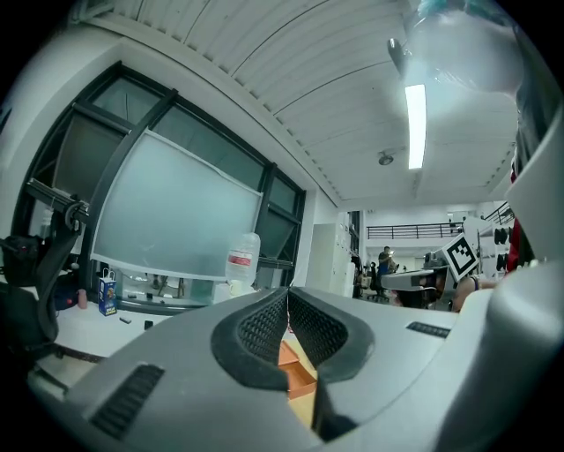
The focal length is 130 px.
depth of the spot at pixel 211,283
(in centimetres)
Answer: 147.4 centimetres
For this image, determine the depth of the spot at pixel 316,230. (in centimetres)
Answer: 223.5 centimetres
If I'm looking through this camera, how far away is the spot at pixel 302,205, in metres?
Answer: 2.600 metres
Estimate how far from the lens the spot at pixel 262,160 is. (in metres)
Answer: 1.911 metres
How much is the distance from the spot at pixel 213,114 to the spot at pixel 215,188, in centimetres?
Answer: 92.8 centimetres
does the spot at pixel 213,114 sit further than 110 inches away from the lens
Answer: no
